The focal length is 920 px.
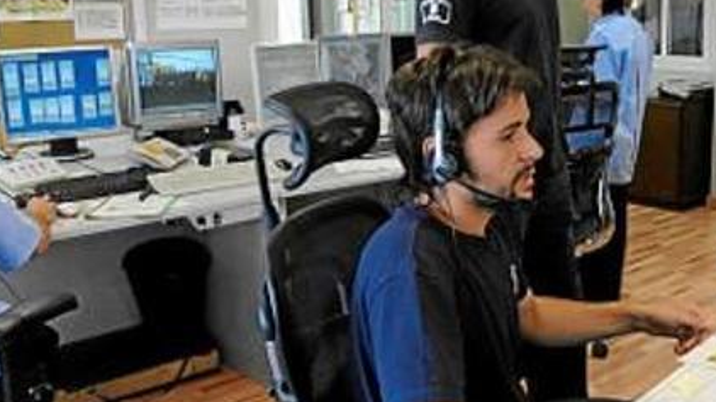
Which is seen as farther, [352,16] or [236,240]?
[352,16]

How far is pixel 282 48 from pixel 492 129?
8.70 feet

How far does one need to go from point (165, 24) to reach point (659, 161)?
10.4 ft

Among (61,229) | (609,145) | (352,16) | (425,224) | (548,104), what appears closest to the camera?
(425,224)

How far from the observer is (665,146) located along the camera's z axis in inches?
227

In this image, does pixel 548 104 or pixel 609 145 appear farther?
pixel 609 145

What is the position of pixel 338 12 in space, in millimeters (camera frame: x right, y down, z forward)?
(-126, -1335, 6554)

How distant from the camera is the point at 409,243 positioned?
120 centimetres

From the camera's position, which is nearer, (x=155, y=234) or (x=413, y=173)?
(x=413, y=173)

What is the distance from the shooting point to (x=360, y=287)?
121 cm

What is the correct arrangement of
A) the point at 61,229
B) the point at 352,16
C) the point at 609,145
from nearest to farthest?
the point at 61,229, the point at 609,145, the point at 352,16

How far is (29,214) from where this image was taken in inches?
99.5

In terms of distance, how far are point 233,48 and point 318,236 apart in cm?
434

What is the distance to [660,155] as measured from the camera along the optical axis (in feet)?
19.1

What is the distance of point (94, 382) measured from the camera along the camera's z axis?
3313mm

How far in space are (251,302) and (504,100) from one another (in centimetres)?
234

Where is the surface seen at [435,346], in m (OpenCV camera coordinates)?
(0.10, 0.18, 1.12)

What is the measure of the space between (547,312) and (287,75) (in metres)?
2.40

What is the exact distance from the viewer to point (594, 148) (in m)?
3.26

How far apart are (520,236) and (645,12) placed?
194 inches

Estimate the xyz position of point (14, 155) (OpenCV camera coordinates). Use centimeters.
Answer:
(-121, -16, 343)

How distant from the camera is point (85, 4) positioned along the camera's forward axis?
5072mm

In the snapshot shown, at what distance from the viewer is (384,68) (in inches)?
160
